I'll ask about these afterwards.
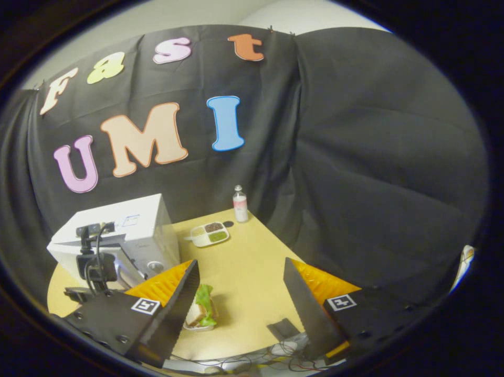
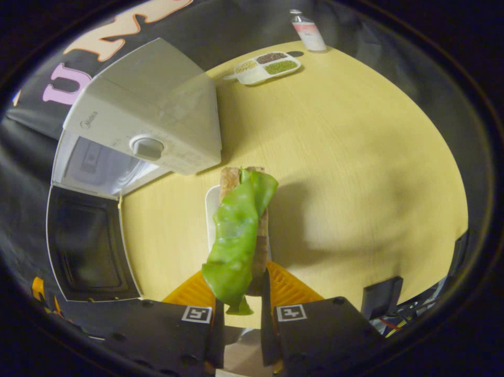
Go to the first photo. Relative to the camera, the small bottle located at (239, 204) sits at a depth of 71.1cm.
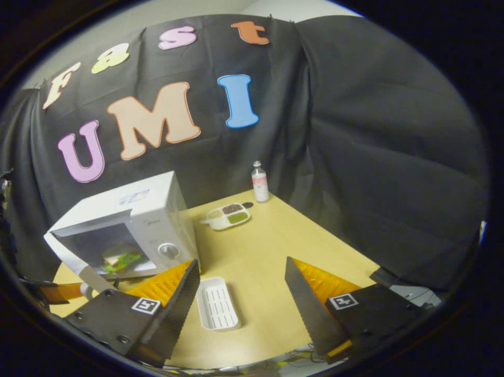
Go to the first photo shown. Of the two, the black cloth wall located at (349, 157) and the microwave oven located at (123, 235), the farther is the black cloth wall.
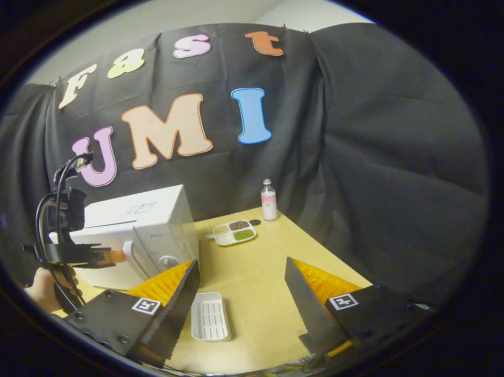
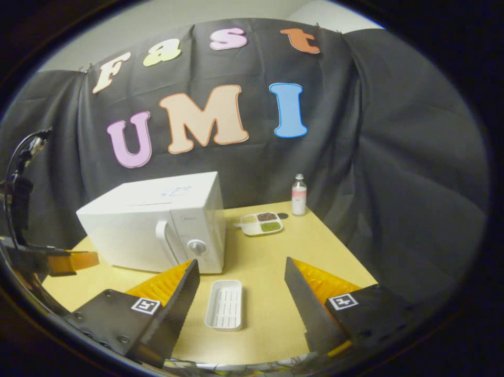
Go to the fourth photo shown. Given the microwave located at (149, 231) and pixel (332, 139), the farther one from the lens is pixel (332, 139).
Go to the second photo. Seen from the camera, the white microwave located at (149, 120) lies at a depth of 13.9cm.
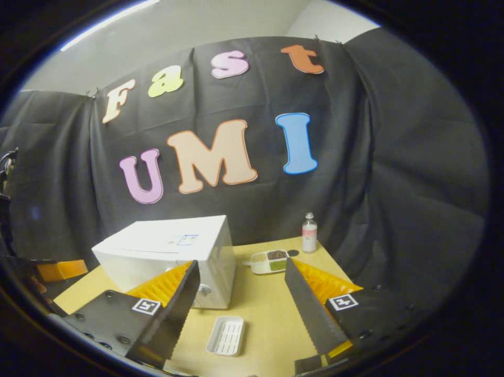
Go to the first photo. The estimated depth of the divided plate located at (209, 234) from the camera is 66.7cm.
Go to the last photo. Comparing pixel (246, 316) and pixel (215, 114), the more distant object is pixel (215, 114).
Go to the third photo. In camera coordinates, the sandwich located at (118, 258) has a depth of 31.8cm.
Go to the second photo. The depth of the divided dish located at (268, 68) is 28.7cm.
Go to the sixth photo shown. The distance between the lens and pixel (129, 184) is 66.5cm.
